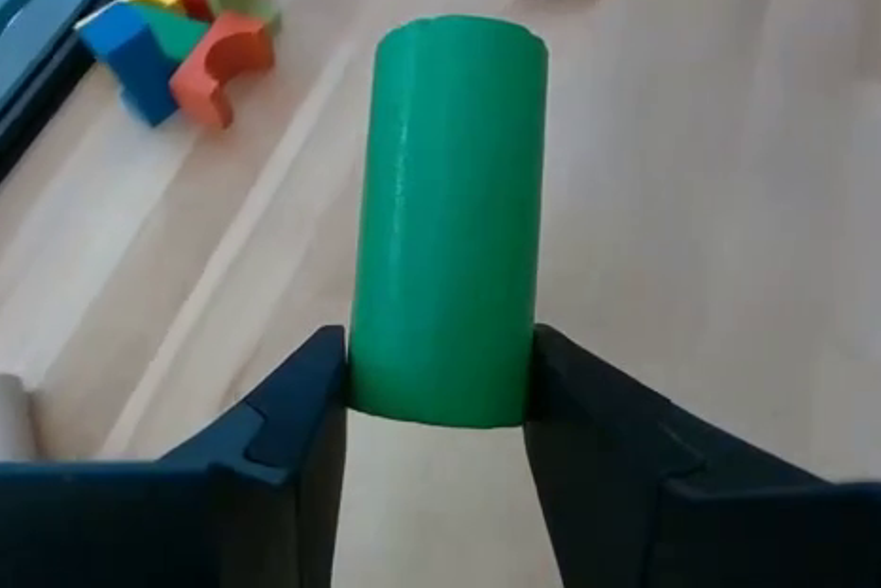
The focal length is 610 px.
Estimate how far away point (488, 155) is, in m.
0.093
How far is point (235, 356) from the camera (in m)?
0.294
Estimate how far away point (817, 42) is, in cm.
34.1
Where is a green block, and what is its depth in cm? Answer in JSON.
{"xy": [176, 31], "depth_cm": 35.6}
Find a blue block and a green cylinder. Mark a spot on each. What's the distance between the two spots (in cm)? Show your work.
Blue block: pixel (118, 36), depth ≈ 31.6 cm
Green cylinder: pixel (450, 220), depth ≈ 9.1 cm
Gap in the image plane ≈ 17.6 cm
Depth gap = 31.6 - 9.1 = 22.5 cm
Straight-line distance = √(gap in the image plane² + depth gap²) = √(17.6² + 22.5²) = 28.6 cm
